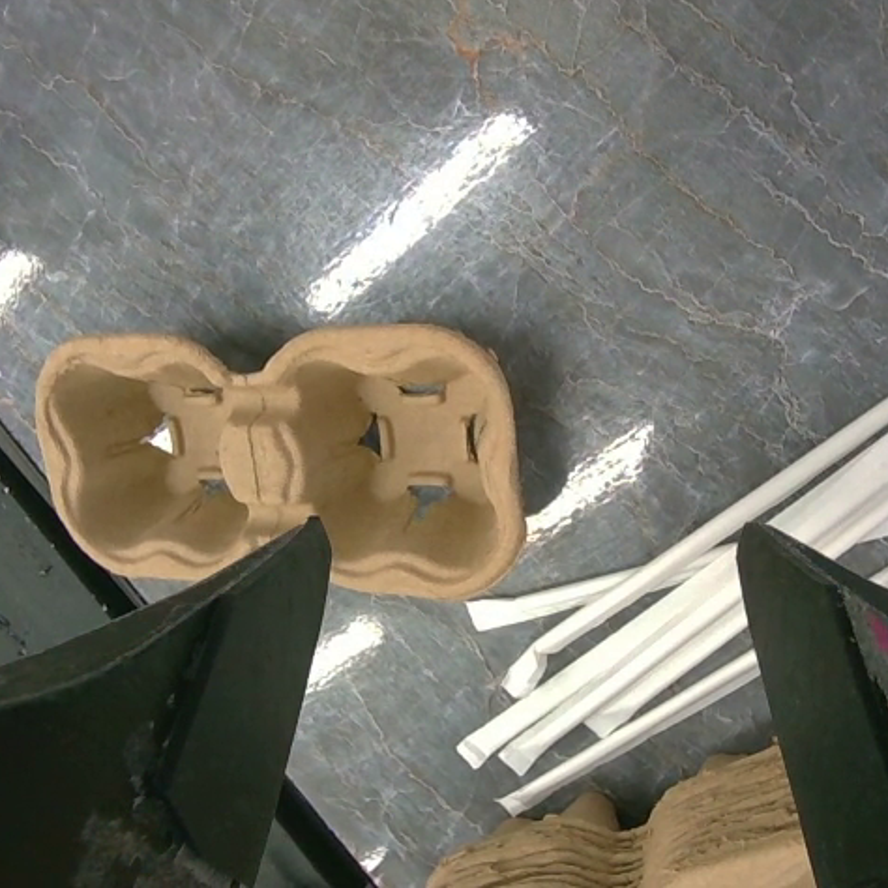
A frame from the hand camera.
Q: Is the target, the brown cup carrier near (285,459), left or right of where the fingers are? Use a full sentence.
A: Compared with the jaws, the brown cup carrier near (285,459) is off to the left.
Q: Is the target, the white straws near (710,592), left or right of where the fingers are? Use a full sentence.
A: Compared with the jaws, the white straws near (710,592) is off to the right.
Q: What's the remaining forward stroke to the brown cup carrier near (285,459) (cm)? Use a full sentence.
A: In the pointing direction, the distance still to close between the jaws and the brown cup carrier near (285,459) is 9.6cm.
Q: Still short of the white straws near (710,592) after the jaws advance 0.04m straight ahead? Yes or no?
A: Yes
